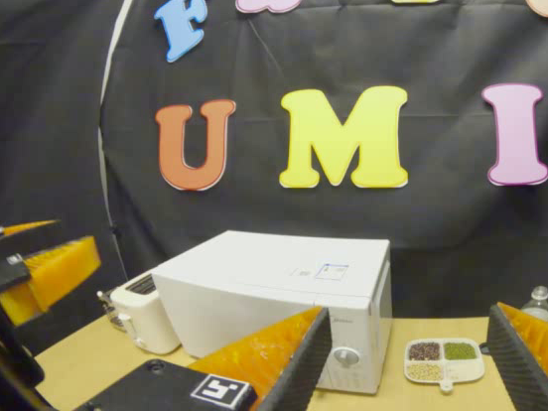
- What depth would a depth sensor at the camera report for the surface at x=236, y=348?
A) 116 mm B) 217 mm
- A)
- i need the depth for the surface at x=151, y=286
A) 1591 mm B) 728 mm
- B)
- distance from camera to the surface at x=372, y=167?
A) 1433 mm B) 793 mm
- B)
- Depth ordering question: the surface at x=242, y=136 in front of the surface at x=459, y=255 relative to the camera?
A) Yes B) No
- B)
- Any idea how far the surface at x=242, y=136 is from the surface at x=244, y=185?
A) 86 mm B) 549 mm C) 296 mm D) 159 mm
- D)
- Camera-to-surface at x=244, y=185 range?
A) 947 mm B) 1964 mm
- A)
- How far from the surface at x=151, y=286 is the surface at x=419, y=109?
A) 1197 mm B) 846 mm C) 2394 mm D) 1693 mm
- B)
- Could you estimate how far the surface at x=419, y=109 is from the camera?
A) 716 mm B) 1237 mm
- A)
